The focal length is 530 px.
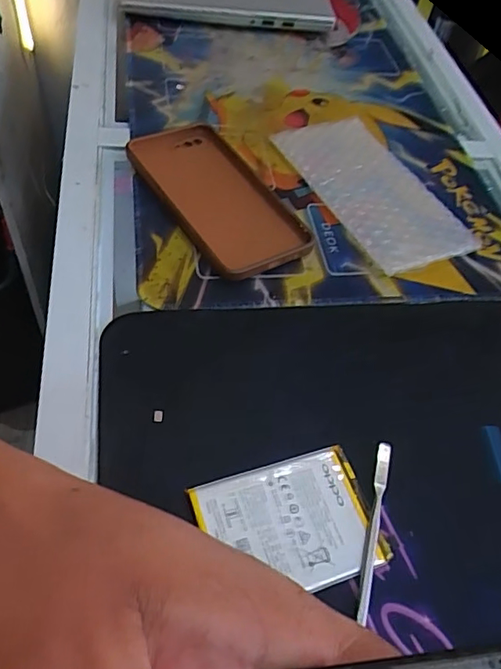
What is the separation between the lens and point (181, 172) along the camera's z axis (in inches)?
16.90

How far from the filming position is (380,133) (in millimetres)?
467

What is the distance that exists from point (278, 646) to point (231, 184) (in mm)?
356

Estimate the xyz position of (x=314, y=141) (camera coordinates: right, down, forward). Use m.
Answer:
(0.053, -0.160, 0.443)

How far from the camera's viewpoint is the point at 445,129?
48.7 centimetres

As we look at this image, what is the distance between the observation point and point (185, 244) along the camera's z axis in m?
0.368

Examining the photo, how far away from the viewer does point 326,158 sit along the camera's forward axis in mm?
429

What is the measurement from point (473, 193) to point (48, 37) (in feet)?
3.475

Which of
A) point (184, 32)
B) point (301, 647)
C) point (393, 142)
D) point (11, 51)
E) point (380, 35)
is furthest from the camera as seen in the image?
point (11, 51)

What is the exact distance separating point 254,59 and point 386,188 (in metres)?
0.213

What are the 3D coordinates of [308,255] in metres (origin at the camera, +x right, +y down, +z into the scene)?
(0.041, -0.055, 0.372)

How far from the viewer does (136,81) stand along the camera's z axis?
1.544 ft

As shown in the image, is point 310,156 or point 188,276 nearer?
point 188,276

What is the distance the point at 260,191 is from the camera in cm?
40.6

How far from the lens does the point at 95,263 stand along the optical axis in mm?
360

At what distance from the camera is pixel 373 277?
371mm

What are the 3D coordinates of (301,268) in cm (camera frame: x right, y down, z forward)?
(3.5, -4.6, 36.8)

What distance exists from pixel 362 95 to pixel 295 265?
243mm

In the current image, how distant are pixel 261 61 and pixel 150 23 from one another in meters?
0.117

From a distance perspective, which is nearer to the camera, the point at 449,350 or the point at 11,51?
the point at 449,350

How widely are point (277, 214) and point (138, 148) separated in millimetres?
118

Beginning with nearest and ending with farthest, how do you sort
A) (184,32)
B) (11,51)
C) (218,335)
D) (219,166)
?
(218,335) < (219,166) < (184,32) < (11,51)

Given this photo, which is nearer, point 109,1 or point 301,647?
point 301,647
